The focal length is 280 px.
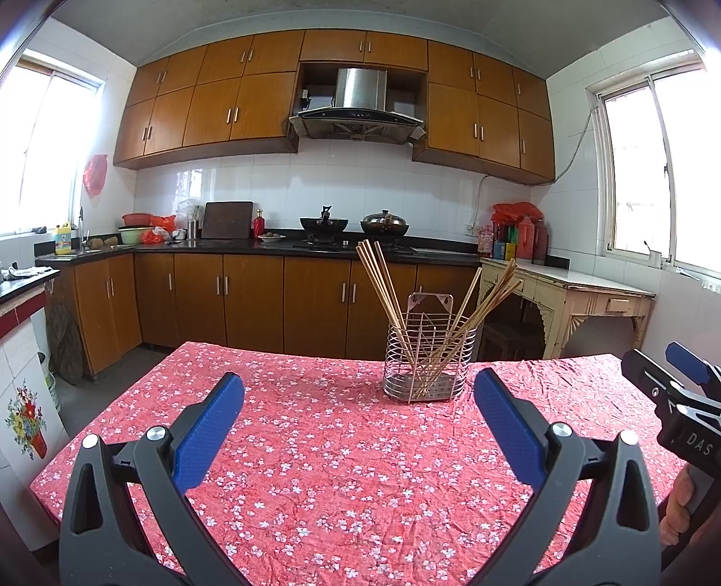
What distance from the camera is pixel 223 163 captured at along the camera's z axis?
1828 millimetres

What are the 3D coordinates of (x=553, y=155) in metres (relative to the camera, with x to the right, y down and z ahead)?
(1.497, -1.062, 1.567)

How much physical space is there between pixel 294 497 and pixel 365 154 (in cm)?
206.2

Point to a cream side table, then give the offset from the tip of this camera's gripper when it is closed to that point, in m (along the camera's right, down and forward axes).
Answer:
[572,289], offset (0.740, -0.049, 0.629)

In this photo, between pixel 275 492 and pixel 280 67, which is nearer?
pixel 275 492

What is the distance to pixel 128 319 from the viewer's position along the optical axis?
1.372m

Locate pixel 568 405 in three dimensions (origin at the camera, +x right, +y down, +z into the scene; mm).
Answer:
(384, 208, 376)

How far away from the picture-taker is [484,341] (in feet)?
4.724

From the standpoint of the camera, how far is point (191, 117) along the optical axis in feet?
4.570

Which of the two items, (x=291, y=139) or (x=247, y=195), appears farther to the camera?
(x=247, y=195)

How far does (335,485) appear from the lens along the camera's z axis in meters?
0.244

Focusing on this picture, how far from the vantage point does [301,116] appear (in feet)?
4.585

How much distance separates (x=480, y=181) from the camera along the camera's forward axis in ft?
6.400

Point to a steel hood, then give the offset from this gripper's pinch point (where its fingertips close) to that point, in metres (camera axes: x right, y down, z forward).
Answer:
(361, 104), offset (0.009, -1.260, 1.377)

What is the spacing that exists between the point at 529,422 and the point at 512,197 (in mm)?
2427

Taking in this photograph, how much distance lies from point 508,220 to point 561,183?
1.789ft

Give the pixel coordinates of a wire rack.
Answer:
(431, 361)

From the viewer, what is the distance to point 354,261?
4.879 feet

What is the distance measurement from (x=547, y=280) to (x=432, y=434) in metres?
0.848

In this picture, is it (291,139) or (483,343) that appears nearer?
(483,343)

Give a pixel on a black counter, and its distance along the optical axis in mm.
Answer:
[216, 246], 1534 mm
